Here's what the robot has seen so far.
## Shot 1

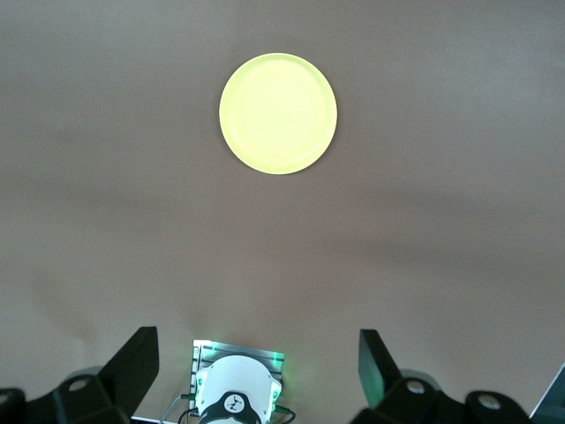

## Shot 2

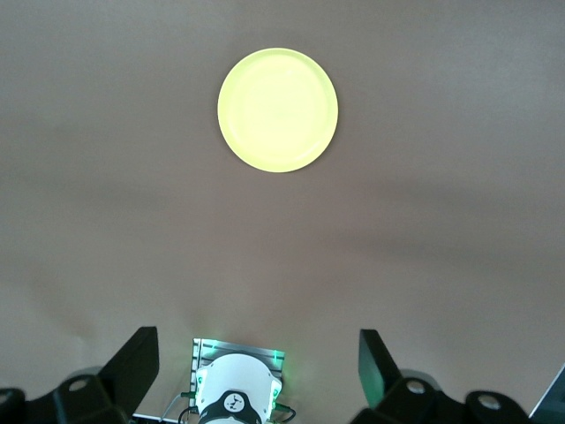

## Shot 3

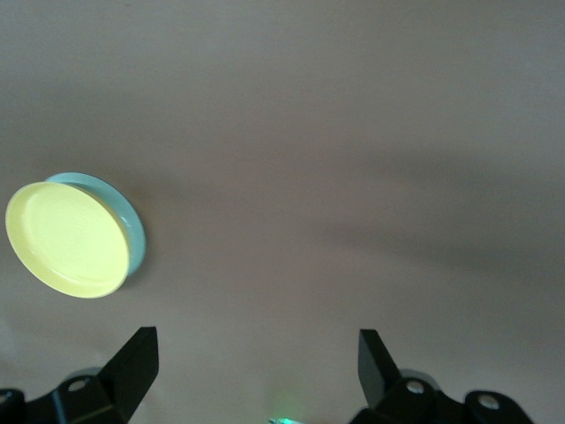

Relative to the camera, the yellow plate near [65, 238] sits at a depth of 515 mm.
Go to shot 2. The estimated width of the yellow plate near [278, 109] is 186 mm.
